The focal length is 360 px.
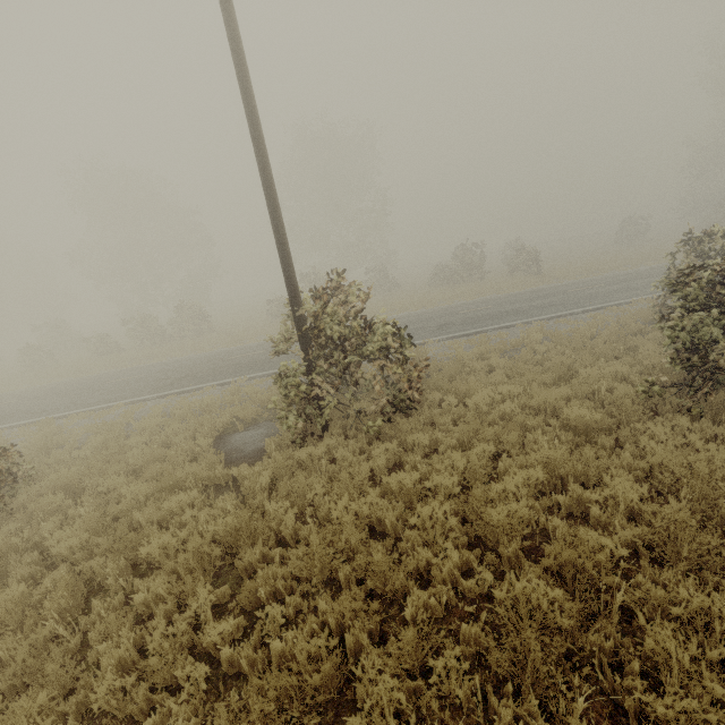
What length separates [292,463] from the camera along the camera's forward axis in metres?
7.38

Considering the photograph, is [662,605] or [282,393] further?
[282,393]

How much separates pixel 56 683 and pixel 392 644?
12.3 ft

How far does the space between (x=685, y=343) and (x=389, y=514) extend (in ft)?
19.2

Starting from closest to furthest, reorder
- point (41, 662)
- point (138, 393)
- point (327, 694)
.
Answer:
point (327, 694) → point (41, 662) → point (138, 393)

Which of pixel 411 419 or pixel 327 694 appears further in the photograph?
pixel 411 419

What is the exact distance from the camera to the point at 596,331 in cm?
1260

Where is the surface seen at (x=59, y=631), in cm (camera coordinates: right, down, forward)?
(-376, 334, 450)

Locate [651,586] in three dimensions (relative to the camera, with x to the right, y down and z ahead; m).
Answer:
(3.02, 2.34, 3.79)

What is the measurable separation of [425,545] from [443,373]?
6.01 m

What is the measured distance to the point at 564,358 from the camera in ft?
31.6

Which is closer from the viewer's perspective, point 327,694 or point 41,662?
point 327,694

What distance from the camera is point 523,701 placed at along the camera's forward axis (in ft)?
10.1

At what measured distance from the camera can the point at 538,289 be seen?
69.8 ft

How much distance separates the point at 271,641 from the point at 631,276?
23.3 meters

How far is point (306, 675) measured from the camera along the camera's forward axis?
10.7 feet

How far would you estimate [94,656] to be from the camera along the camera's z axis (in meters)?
4.38

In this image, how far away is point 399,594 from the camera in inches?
175

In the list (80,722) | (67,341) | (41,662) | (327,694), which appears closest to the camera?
(327,694)

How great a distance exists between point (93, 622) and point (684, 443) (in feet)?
31.3

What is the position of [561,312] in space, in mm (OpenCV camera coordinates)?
(8424, -2136, 15359)
